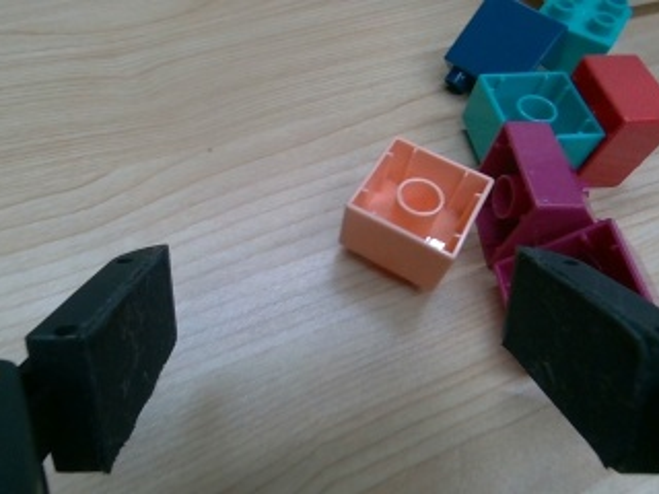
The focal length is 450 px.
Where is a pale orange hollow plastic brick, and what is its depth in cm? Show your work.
Position in the image: (417, 202)
Edge pixels: (383, 266), (439, 156)
Apparent span = √((439 − 383)² + (266 − 156)²) = 123 px
True span ≈ 3.6 cm
Depth = focal length × true span ÷ apparent span = 450 × 3.6 ÷ 123 = 13.2 cm
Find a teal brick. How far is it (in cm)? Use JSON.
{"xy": [532, 97], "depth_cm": 15.0}
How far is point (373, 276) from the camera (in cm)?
13.7
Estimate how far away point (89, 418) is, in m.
0.067
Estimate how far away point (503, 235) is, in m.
0.139
